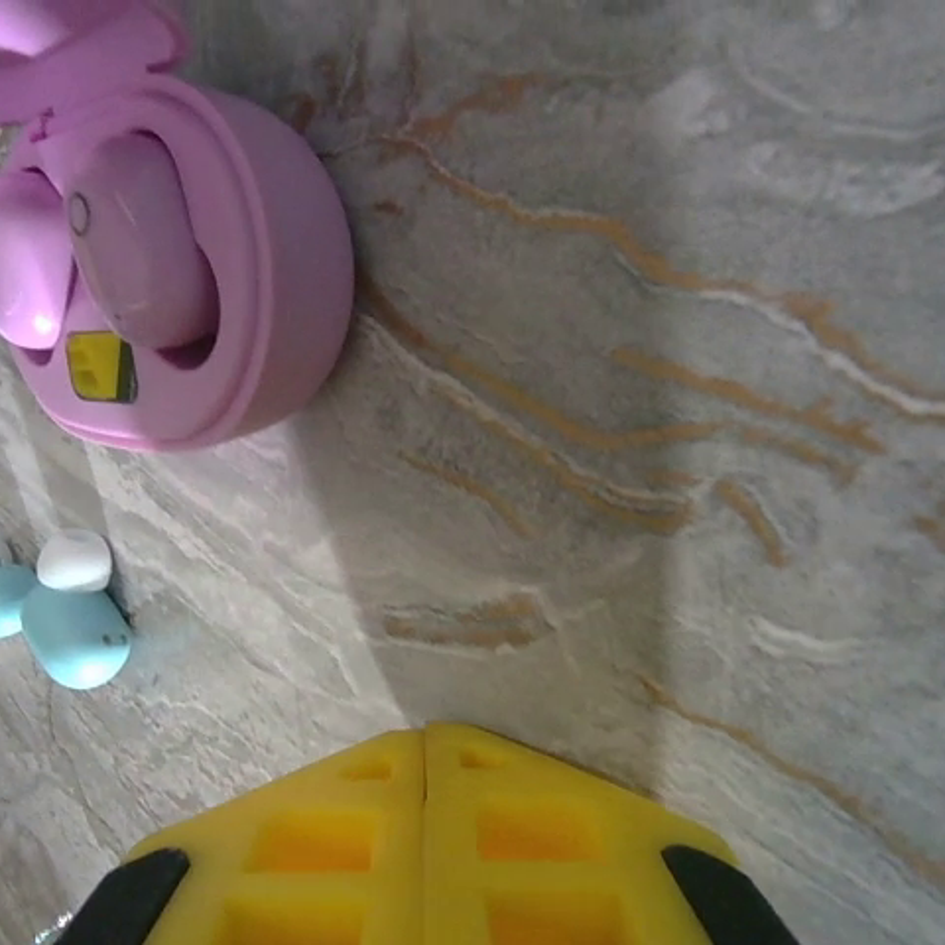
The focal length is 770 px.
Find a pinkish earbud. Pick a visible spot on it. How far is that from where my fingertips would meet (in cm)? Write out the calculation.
Where the fingertips would meet: pixel (424, 764), depth ≈ 9.3 cm
Pinkish earbud: pixel (144, 266), depth ≈ 7.5 cm
Ahead = object depth − fingertip depth = 7.5 − 9.3 = -1.8 cm
Right of the fingertips ≈ -2.8 cm
Down from the fingertips ≈ -5.6 cm
Total distance = √(ahead² + right² + down²) = √((-1.8)² + (-2.8)² + (-5.6)²) = 6.5 cm
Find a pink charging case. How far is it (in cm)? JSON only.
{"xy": [69, 69], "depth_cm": 8.7}
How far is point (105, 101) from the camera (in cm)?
8.2
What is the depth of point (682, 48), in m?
0.06
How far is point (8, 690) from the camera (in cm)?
18.8
